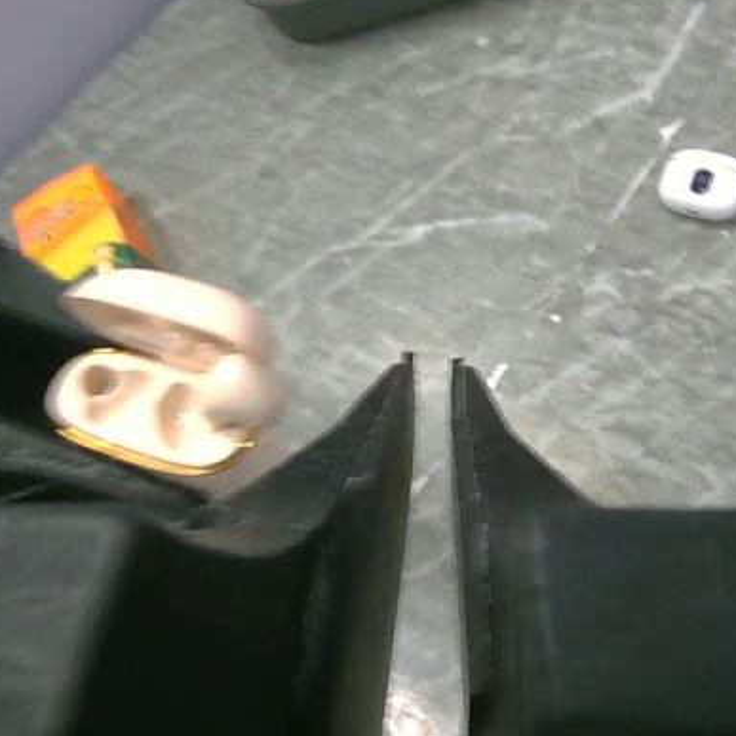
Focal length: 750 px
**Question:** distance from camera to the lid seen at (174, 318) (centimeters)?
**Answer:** Approximately 16.1 cm.

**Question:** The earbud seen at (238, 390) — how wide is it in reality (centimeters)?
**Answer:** Approximately 1.7 cm.

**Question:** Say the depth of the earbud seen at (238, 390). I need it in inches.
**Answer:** Approximately 6.1 in.

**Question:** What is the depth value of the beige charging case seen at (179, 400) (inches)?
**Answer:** Approximately 6.8 in.

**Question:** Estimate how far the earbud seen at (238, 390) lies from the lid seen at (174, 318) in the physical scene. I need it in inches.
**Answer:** Approximately 0.9 in.

